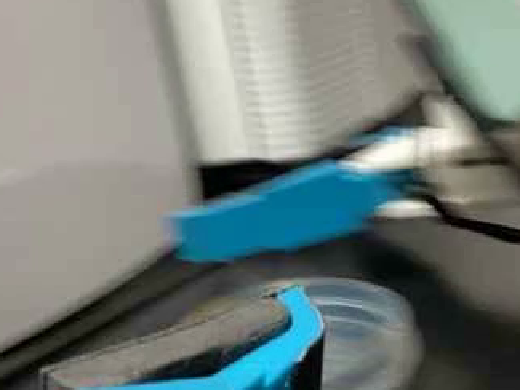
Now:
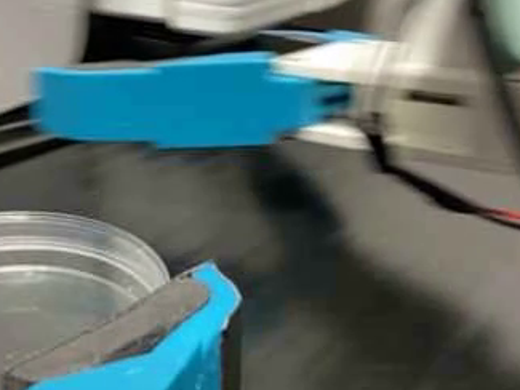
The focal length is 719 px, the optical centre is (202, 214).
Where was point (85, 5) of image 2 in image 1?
[190, 163]
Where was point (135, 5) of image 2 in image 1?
[230, 152]
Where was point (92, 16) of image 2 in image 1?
[199, 170]
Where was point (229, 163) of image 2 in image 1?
[338, 255]
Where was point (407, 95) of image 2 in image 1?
[455, 163]
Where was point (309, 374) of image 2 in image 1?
[434, 389]
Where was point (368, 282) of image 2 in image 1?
[472, 315]
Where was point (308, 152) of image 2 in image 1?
[402, 231]
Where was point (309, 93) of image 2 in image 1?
[380, 182]
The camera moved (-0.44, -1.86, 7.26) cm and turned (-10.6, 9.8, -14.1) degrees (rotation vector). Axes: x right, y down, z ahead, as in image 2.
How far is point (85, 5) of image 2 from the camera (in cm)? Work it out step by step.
Match in image 1: (190, 163)
Lens distortion: small
Without the rotation = (190, 163) rotated by (10.6, -9.8, 14.1) degrees = (94, 8)
Shift in x = 94 - 85 = 9 px, too small to triangulate
Depth ≈ 39.9 cm
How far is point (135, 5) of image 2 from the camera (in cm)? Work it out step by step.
Match in image 1: (230, 152)
Lens distortion: small
Without the rotation = (230, 152) rotated by (10.6, -9.8, 14.1) degrees = (138, 8)
Shift in x = 138 - 135 = 3 px, too small to triangulate
Depth ≈ 40.5 cm
